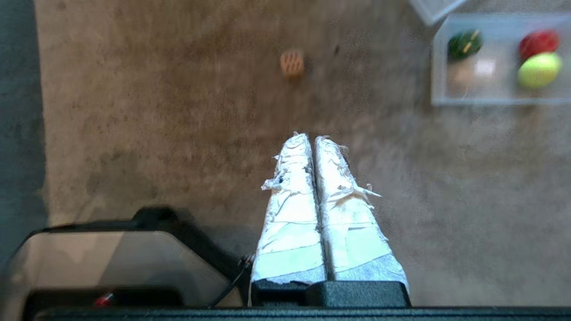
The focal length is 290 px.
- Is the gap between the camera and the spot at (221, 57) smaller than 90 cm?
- yep
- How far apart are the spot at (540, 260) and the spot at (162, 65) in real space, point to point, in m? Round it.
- Around 1.05 m.
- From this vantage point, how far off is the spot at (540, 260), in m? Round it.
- Around 0.70 m.
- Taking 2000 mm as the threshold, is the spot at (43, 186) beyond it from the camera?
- nope
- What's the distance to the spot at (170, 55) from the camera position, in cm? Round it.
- Its depth is about 72 cm.
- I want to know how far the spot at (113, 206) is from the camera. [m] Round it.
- It's roughly 0.74 m from the lens.
